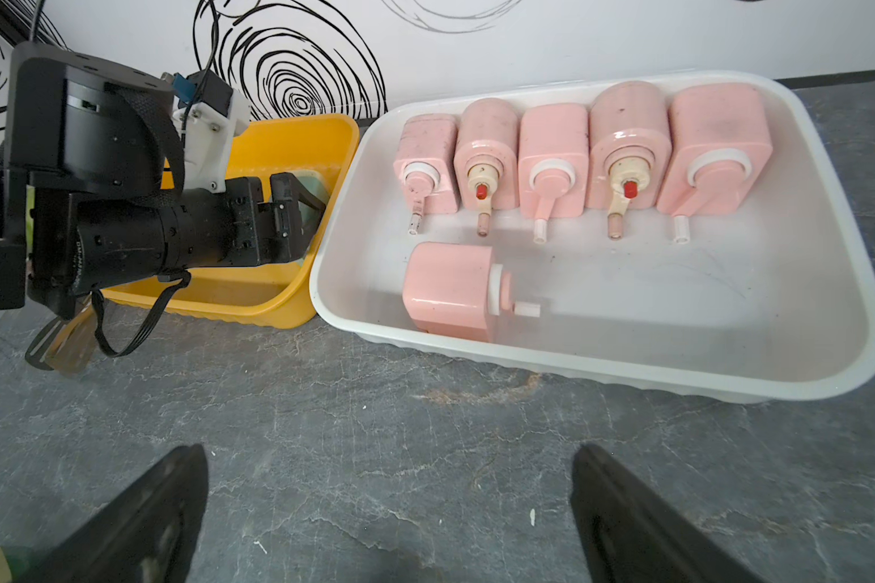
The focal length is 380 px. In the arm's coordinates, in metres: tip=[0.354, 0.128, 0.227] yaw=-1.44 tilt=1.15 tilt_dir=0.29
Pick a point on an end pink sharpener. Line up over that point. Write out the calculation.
End pink sharpener: pixel (717, 115)
Spot straight below the gripper: (494, 528)
Offset right in the picture ≈ 0.204 m
Offset up in the picture ≈ 0.221 m
Picture right, in the arm's axes = (cos(yaw), sin(yaw)) = (cos(-1.44), sin(-1.44)) = (0.130, -0.991)
Picture up, in the arm's axes = (-sin(yaw), cos(yaw)) = (0.991, 0.130)
Move = offset right · picture right + offset up · picture up = 0.204 · (0.130, -0.991) + 0.221 · (0.991, 0.130) = (0.246, -0.173) m
New position = tip + move = (0.354, 0.128) + (0.246, -0.173) = (0.600, -0.045) m
Length of the move = √(0.246² + (-0.173)²) = 0.301 m
Lined up to begin with (within 0.02 m)? 0.301 ≥ 0.02, so no
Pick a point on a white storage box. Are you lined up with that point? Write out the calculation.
White storage box: pixel (740, 315)
Spot straight below the gripper: (494, 528)
Offset right in the picture ≈ 0.193 m
Offset up in the picture ≈ 0.115 m
Picture right, in the arm's axes = (cos(yaw), sin(yaw)) = (cos(-1.44), sin(-1.44)) = (0.130, -0.991)
Picture up, in the arm's axes = (-sin(yaw), cos(yaw)) = (0.991, 0.130)
Move = offset right · picture right + offset up · picture up = 0.193 · (0.130, -0.991) + 0.115 · (0.991, 0.130) = (0.139, -0.176) m
New position = tip + move = (0.354, 0.128) + (0.139, -0.176) = (0.493, -0.048) m
Length of the move = √(0.139² + (-0.176)²) = 0.224 m
Lined up (within 0.02 m)? 0.224 ≥ 0.02, so no
